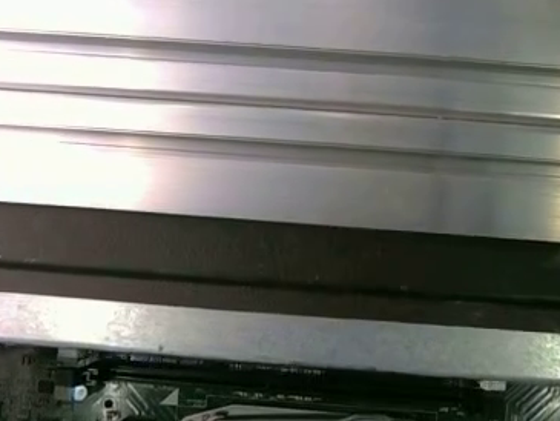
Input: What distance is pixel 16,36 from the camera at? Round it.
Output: 27 centimeters
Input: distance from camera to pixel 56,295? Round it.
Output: 8 centimeters
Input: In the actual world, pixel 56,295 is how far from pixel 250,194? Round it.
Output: 18 centimeters
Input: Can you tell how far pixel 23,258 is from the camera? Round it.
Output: 8 centimeters
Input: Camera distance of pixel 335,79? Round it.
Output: 26 centimeters
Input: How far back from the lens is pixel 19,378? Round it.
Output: 24 centimeters
